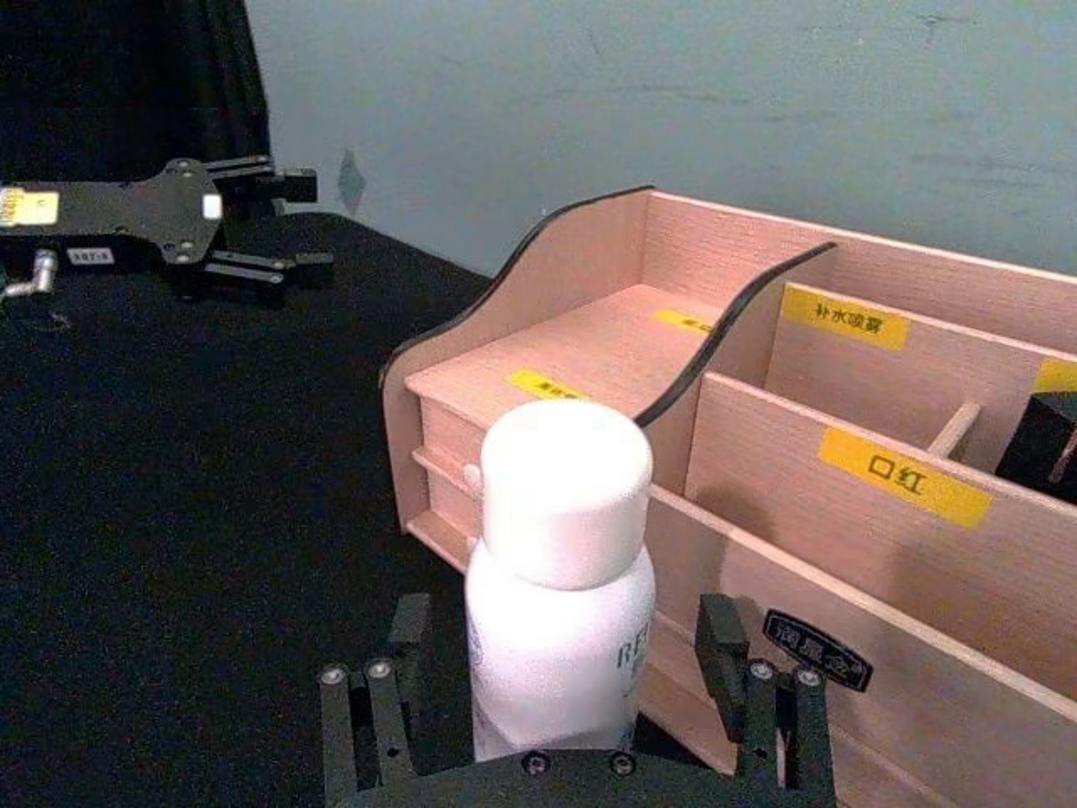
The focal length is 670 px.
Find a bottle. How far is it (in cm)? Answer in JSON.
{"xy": [559, 588], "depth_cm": 13.6}
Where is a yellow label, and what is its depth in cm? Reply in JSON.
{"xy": [948, 497], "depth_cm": 20.1}
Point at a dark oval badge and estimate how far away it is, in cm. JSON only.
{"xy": [801, 640], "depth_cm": 18.8}
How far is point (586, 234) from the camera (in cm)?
34.4
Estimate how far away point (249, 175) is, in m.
0.369
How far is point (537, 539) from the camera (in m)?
0.130
